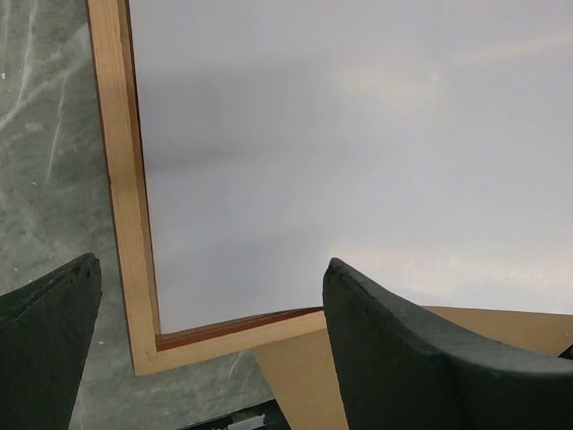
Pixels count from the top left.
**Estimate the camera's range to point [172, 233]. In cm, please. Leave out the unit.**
26.9

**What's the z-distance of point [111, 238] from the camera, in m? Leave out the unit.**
0.253

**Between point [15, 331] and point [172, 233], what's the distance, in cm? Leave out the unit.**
18.8

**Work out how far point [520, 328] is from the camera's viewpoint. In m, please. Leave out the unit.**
0.449

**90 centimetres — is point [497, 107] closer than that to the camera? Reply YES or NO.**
YES

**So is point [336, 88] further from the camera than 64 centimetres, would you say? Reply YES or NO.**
NO

